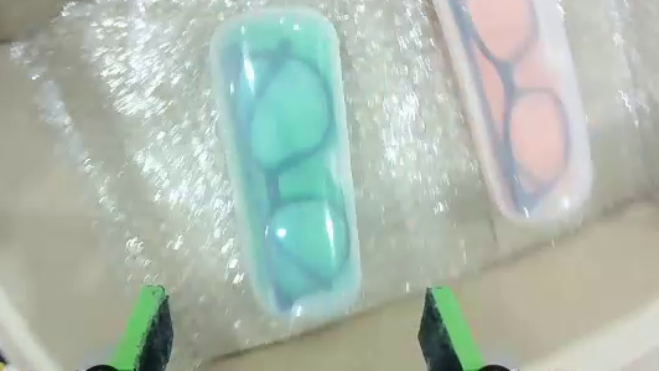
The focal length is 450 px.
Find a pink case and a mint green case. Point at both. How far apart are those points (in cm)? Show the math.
Pink case: pixel (509, 87), depth ~ 20.4 cm
Mint green case: pixel (285, 173), depth ~ 22.0 cm
Gap in the image plane ~ 11.9 cm
Depth gap = 22.0 - 20.4 = 1.6 cm
Distance = sqrt(gap in the image plane**2 + depth gap**2) = sqrt(11.9**2 + 1.6**2) = 12.0 cm
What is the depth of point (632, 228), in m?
0.228
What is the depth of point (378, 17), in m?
0.220
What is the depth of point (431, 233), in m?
0.259
